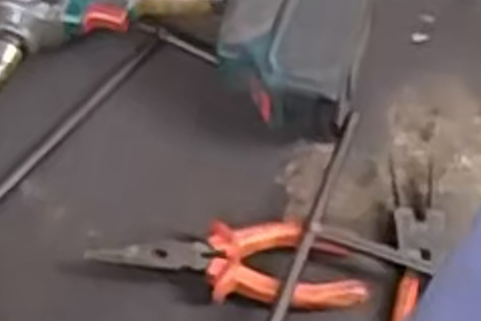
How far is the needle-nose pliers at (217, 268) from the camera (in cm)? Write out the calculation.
Edge pixels: (83, 259), (369, 288)
Real span parallel to the image plane ≈ 16.8 cm
Span in the image = sqrt((369 - 83)^2 + (288 - 259)^2) = 287 px
Focal length ≈ 1140 px
Depth = focal length * real span / span in the image = 1140 * 16.8 / 287 = 66.7 cm
